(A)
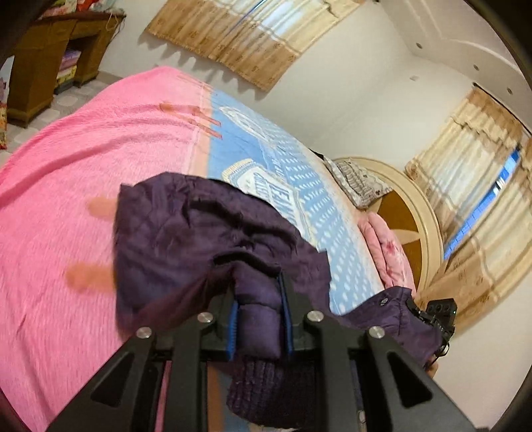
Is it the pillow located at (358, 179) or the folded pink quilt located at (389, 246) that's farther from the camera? The pillow
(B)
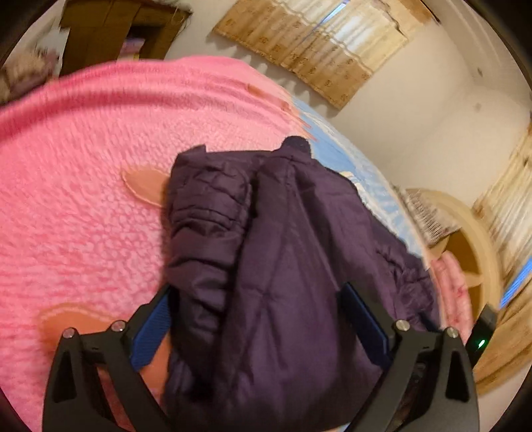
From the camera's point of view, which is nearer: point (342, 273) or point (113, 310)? Point (113, 310)
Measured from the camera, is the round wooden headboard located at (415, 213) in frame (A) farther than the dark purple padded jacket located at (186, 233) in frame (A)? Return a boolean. True
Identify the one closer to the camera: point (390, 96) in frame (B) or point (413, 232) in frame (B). Point (413, 232) in frame (B)
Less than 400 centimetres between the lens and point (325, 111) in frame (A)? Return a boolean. True
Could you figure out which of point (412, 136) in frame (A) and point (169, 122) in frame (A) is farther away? Point (412, 136) in frame (A)
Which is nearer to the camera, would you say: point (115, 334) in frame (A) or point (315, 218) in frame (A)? Point (115, 334) in frame (A)
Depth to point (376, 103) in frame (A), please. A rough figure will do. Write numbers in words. One hundred sixty-six centimetres
